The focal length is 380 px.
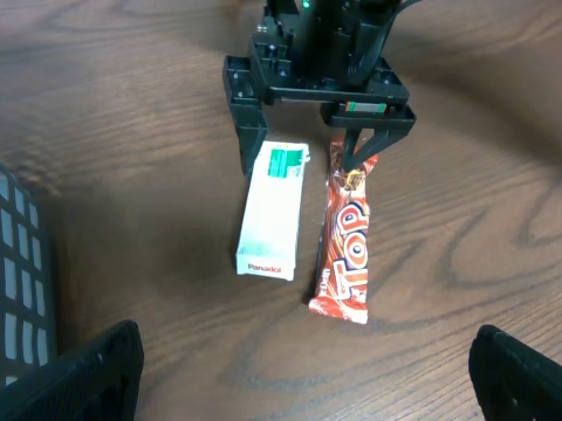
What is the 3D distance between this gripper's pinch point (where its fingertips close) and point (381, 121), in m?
0.199

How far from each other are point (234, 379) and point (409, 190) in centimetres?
24.7

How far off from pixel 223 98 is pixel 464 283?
320 millimetres

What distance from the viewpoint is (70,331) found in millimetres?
320

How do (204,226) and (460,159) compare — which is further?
(460,159)

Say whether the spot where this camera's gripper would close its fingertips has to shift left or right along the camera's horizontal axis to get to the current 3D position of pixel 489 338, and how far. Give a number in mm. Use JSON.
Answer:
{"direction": "right", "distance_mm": 42}

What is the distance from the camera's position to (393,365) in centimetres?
31.5

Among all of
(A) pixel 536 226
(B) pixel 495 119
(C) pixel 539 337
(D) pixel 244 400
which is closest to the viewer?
(D) pixel 244 400

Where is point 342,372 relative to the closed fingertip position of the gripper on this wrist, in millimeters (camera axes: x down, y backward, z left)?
(101, -217, -45)

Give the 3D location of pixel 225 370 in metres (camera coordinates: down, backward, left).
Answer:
(0.129, -0.310, 0.044)

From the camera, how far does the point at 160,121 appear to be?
16.40 inches

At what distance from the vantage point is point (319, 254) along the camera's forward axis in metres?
0.354

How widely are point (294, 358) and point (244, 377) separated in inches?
1.69

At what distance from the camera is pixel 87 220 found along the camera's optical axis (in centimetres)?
36.4

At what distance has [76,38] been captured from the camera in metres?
0.466

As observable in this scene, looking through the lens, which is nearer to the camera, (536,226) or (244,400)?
(244,400)

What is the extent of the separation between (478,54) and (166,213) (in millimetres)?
442

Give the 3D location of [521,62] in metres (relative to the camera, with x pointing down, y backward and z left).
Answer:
(-0.199, -0.484, -0.322)

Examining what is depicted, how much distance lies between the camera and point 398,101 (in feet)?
0.823

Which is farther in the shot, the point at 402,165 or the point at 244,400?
the point at 402,165

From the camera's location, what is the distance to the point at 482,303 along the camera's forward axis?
1.121ft

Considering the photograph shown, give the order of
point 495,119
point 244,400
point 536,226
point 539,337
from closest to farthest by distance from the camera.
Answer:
point 244,400, point 539,337, point 536,226, point 495,119

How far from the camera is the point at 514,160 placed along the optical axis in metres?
0.414

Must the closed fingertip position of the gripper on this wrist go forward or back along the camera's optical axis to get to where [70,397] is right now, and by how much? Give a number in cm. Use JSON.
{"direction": "back", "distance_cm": 2.4}

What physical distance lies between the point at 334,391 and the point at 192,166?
0.248 m

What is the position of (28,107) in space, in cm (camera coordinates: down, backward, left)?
(-11.0, -41.9, 26.6)

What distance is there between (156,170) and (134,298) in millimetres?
129
